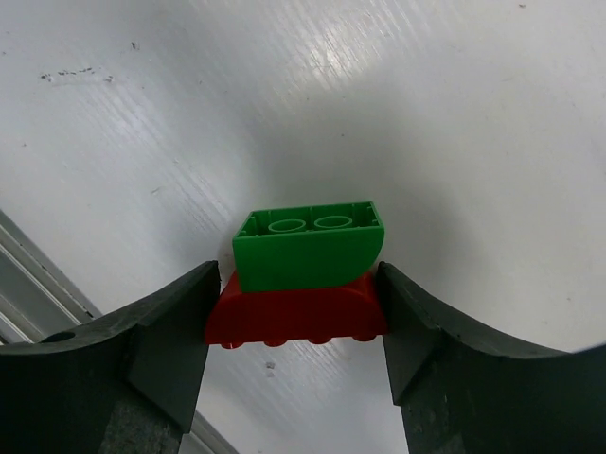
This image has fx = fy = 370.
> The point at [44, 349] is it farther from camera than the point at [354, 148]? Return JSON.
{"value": false}
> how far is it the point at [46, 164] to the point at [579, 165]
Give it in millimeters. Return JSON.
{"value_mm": 200}
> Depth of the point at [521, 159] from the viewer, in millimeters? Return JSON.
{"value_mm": 133}
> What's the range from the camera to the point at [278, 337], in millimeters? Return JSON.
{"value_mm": 116}
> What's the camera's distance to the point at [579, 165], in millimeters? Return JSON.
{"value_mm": 133}
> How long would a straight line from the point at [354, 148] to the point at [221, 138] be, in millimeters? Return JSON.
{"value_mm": 49}
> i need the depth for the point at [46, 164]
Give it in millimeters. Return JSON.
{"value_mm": 142}
